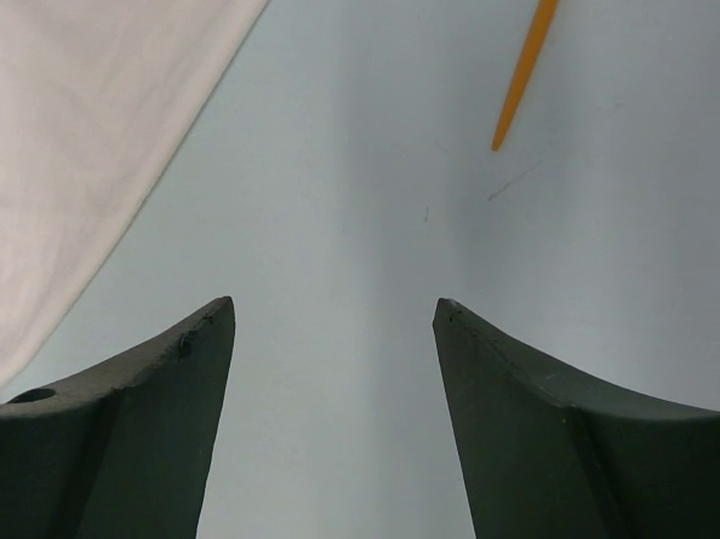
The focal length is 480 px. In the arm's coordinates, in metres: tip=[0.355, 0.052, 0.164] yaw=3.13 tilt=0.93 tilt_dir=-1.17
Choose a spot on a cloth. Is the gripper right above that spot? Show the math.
Cloth: pixel (93, 57)
Going straight down, the gripper lands at: (452, 266)
Error right in the image: about -0.305 m
Error up in the image: about 0.168 m
Image right, in the arm's axes = (cos(yaw), sin(yaw)) = (cos(3.13), sin(3.13)) = (-1.000, 0.012)
Image up, in the arm's axes = (-sin(yaw), cos(yaw)) = (-0.012, -1.000)
Move = error right * image right + error up * image up = -0.305 * (-1.000, 0.012) + 0.168 * (-0.012, -1.000) = (0.303, -0.172) m
Target = tip + move = (0.355, 0.052) + (0.303, -0.172) = (0.658, -0.120) m
Length of the move = sqrt(0.303^2 + (-0.172)^2) = 0.348 m
Lined up (within 0.02 m)? 0.348 >= 0.02, so no
